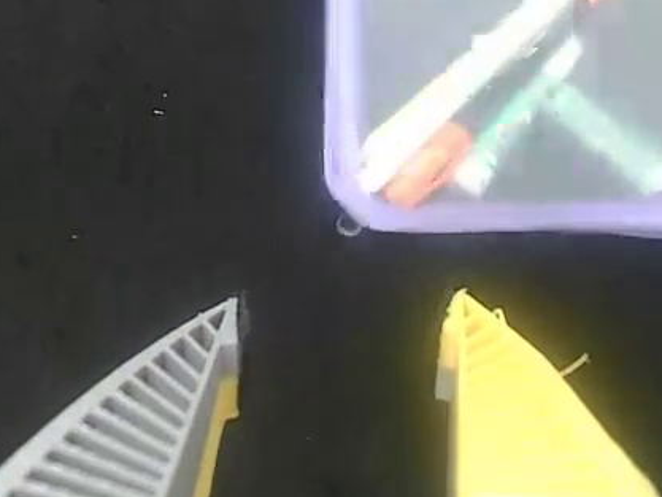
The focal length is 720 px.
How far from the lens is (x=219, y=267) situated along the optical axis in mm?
282

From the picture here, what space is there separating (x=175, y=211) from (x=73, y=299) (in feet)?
0.166

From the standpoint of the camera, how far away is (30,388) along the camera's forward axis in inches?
10.86

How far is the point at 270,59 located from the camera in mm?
290

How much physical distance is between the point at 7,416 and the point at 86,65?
13.6 centimetres

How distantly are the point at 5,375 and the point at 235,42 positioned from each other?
15.6cm

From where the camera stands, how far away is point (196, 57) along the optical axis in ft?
0.943

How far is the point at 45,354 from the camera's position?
0.909 feet

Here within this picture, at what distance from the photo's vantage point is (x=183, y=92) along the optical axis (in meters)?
0.286

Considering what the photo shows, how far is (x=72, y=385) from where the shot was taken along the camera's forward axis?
0.276m

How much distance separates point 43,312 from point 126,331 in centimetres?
3.2

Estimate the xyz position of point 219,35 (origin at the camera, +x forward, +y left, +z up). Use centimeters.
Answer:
(28.9, 4.5, 8.7)

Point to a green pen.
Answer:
(599, 137)

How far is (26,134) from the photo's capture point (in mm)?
275

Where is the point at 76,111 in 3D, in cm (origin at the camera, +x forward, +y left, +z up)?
(27.9, 9.9, 5.3)

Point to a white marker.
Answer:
(488, 64)
